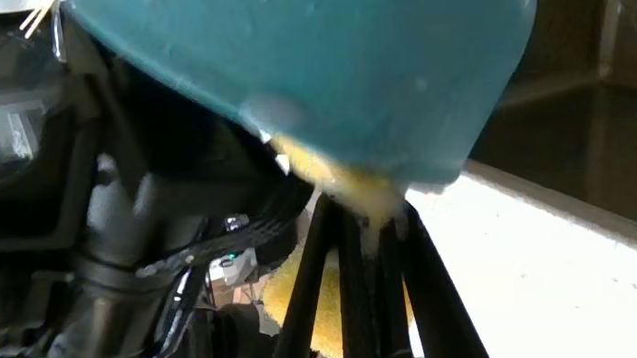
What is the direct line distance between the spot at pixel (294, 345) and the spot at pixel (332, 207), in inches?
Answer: 1.4
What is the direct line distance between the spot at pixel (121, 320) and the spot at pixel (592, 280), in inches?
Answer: 8.6
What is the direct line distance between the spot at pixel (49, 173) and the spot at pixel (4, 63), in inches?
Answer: 45.4
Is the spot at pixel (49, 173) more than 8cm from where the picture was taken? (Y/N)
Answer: Y.
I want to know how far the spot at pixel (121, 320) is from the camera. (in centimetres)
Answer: 21.9
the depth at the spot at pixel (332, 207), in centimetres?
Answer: 11.5
